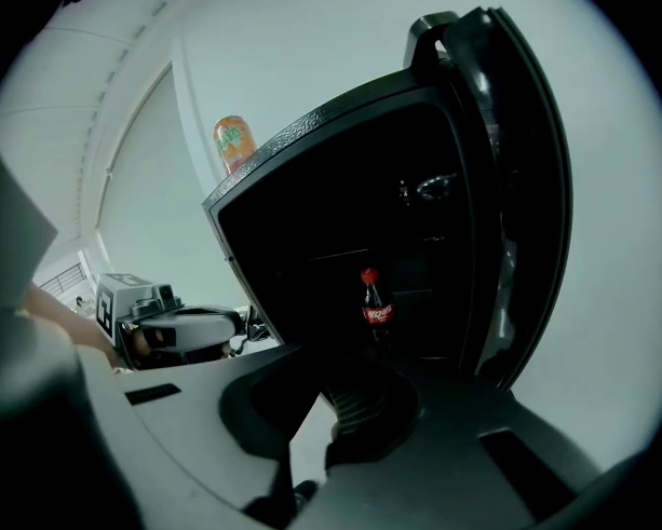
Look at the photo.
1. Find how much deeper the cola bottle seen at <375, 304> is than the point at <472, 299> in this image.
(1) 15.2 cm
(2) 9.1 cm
1
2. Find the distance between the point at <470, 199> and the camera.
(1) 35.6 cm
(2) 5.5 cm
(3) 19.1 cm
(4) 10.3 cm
4
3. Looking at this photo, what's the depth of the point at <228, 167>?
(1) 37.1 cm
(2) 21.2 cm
2
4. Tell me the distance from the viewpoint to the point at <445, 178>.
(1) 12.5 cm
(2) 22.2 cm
1
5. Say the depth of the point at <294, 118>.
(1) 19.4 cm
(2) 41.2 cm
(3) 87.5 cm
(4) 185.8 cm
2
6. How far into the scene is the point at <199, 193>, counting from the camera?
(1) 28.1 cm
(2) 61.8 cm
2
